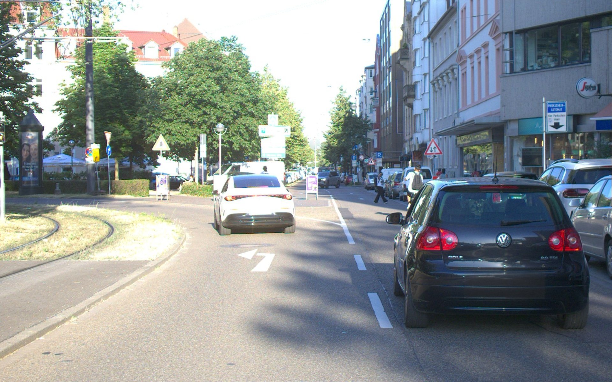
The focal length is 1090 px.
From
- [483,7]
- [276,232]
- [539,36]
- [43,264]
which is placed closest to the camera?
[43,264]

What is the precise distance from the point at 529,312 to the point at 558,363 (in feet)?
2.57

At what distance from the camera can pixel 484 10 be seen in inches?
2379

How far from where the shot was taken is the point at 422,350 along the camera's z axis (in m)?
9.58

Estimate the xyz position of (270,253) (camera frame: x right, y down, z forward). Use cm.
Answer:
(-62, 122, 2023)

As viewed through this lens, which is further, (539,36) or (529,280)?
(539,36)

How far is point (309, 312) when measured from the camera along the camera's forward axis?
1190cm

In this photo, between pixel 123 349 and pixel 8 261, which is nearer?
pixel 123 349

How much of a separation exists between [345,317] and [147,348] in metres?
2.64

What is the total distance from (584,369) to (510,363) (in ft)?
1.92

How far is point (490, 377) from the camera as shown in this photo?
322 inches

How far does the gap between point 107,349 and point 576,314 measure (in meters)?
4.11

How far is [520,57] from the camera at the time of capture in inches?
1958

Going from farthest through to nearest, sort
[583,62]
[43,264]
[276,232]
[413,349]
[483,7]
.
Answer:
[483,7] → [583,62] → [276,232] → [43,264] → [413,349]

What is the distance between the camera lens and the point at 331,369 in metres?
8.51

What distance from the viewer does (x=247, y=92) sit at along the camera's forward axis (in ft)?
230

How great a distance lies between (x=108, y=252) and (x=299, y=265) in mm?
3938

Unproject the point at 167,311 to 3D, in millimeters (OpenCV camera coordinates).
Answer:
(-1521, 1379, 12135)

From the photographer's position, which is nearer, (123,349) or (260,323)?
(123,349)

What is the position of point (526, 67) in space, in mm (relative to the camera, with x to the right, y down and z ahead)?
(10083, -5377, 49577)

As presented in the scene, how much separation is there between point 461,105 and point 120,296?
200ft

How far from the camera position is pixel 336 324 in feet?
36.2

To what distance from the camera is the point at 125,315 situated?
11804mm
